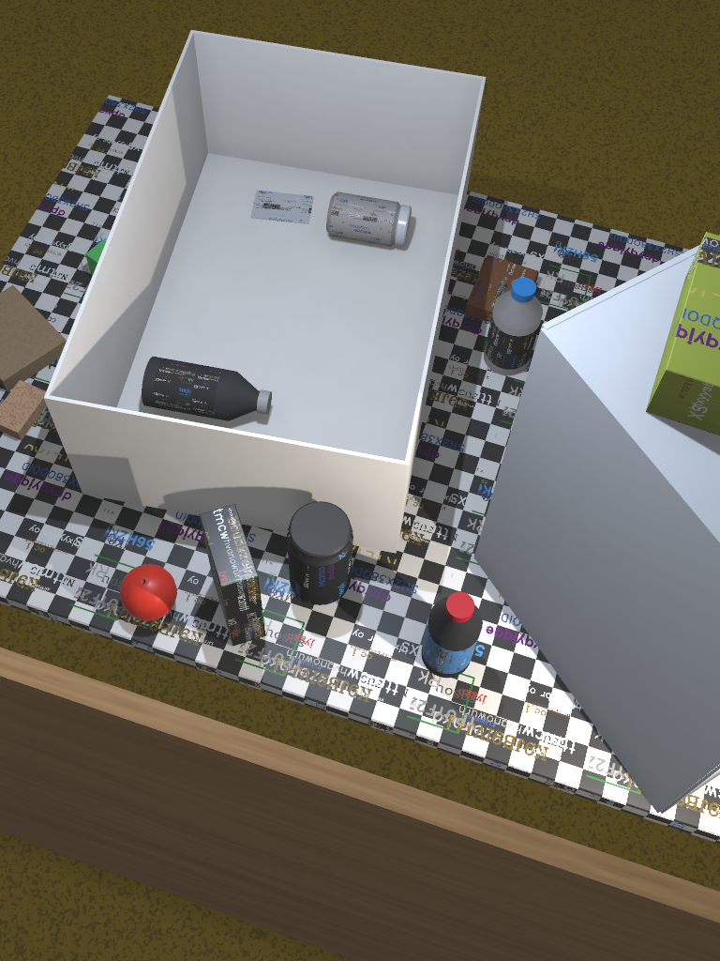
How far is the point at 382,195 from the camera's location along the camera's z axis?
5.324ft

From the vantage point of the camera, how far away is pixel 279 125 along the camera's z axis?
1577mm

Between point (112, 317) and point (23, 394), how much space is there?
17.2 centimetres

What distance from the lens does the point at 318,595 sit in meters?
1.278

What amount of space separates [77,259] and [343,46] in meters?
1.453

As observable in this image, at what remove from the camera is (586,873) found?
0.750 metres

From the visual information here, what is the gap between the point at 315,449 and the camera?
45.79 inches

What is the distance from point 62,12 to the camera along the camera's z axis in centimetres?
275.8

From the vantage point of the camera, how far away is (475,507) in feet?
4.529

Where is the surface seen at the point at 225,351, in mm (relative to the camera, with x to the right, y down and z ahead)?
(-182, -174, 1479)

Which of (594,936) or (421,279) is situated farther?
(421,279)

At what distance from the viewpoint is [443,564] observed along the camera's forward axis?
134.1 cm

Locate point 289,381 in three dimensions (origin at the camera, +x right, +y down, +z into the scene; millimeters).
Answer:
(-94, -132, 1459)

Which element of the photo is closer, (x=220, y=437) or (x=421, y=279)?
(x=220, y=437)

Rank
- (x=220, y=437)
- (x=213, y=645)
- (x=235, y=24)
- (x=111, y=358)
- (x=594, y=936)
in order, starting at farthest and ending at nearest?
1. (x=235, y=24)
2. (x=111, y=358)
3. (x=213, y=645)
4. (x=220, y=437)
5. (x=594, y=936)

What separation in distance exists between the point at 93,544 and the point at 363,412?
385mm

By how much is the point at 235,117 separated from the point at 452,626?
84.3cm
